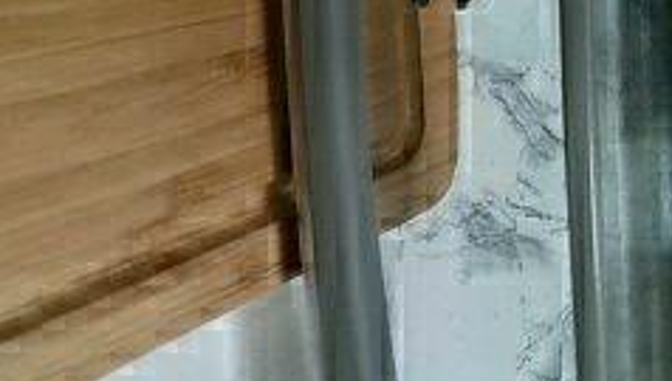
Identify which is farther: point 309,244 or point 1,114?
point 309,244

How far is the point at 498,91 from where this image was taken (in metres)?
0.29

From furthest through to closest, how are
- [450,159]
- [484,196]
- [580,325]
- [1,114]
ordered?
[580,325]
[484,196]
[450,159]
[1,114]

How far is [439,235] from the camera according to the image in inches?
10.64

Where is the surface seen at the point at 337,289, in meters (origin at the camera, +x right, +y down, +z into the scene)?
(0.000, 0.022, 0.192)

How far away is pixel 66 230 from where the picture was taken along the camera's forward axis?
0.16 metres

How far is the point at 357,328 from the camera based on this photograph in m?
0.19

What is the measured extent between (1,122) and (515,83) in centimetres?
18.7

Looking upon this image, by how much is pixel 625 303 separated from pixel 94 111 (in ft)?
0.74

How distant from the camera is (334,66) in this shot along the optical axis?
0.19m

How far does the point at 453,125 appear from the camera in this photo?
0.787ft

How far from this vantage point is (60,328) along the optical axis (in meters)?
0.16

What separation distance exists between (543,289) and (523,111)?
0.205 feet

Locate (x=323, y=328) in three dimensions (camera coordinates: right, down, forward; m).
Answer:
(-0.003, 0.030, 0.194)

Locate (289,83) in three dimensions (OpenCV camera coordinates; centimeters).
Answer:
(-1.0, -2.4, 19.5)

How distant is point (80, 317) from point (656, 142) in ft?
0.77

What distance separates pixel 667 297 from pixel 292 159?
19.1 cm

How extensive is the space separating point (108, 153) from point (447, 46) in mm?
107

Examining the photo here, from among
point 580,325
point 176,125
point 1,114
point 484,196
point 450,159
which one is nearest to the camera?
point 1,114

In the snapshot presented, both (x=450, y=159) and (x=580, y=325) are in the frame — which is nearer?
(x=450, y=159)

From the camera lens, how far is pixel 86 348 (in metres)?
0.17

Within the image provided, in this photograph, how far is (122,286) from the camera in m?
0.17

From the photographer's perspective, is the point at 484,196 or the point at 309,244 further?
the point at 484,196
